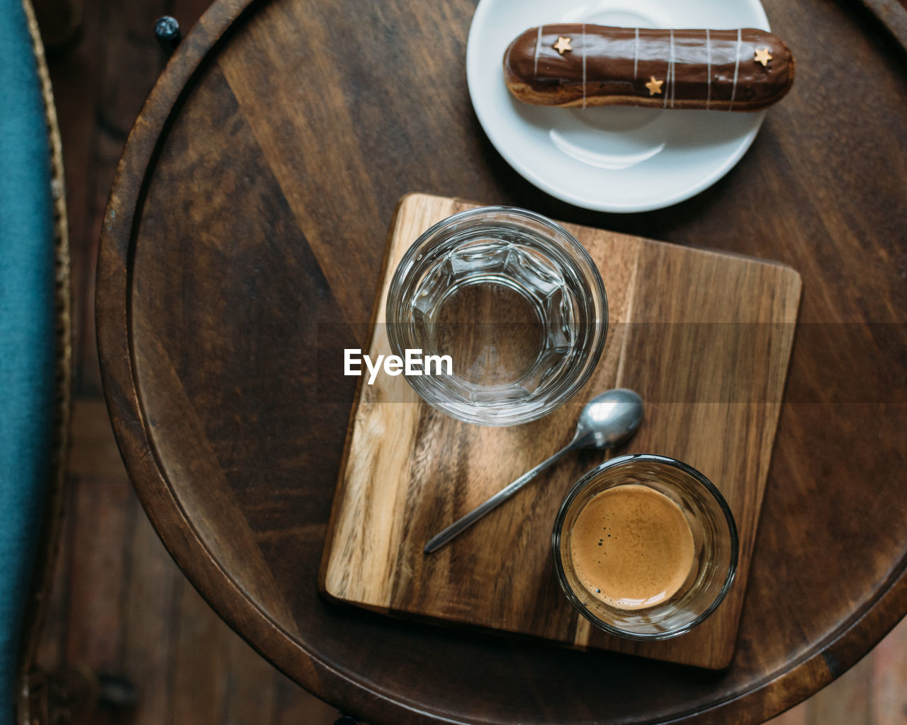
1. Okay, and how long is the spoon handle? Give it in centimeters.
I'd say 8.0 cm.
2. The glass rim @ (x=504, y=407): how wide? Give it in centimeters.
Probably around 9.3 cm.
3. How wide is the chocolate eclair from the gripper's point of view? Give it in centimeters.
Somewhere near 3.2 cm.
